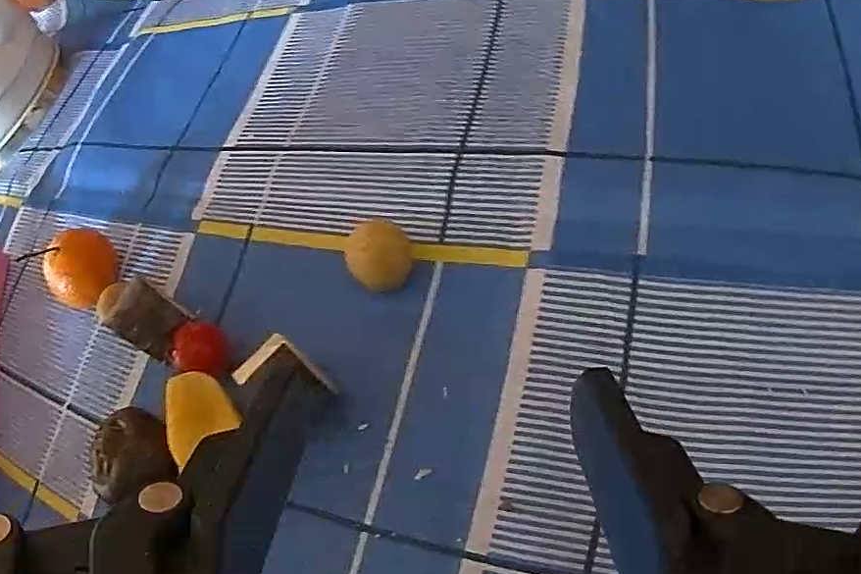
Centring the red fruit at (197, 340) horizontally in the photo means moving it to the right.
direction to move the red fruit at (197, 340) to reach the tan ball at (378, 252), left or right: right
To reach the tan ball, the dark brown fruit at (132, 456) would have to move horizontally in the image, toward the right.
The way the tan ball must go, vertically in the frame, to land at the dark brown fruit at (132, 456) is down.
